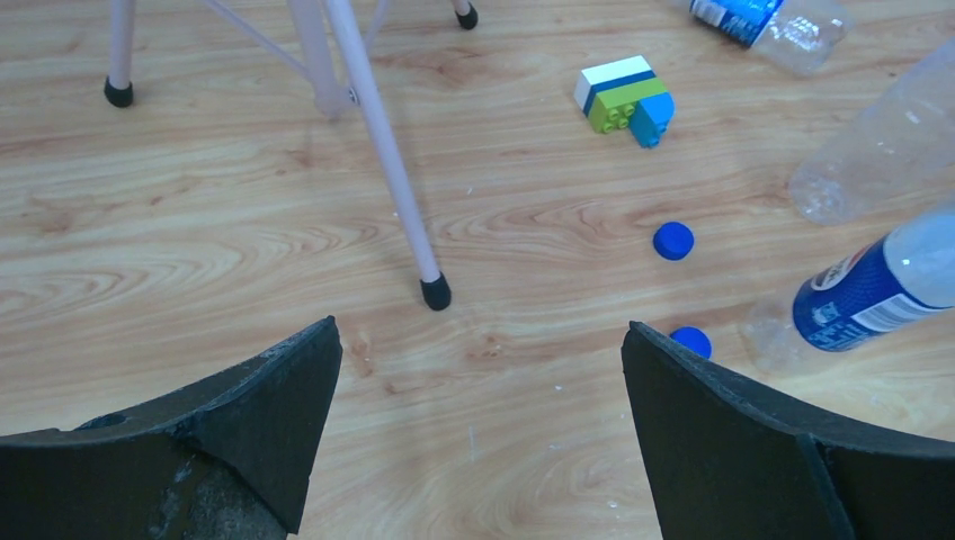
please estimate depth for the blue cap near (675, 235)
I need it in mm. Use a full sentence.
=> Along the camera's viewing axis, the blue cap near (675, 235) is 387 millimeters out.
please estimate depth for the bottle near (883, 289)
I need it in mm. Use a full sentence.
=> Along the camera's viewing axis, the bottle near (883, 289) is 245 millimeters out.
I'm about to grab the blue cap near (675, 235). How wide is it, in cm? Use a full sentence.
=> The width of the blue cap near (675, 235) is 3.2 centimeters.
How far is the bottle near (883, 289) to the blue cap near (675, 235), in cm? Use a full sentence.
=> The real-world distance between the bottle near (883, 289) and the blue cap near (675, 235) is approximately 15.6 centimeters.
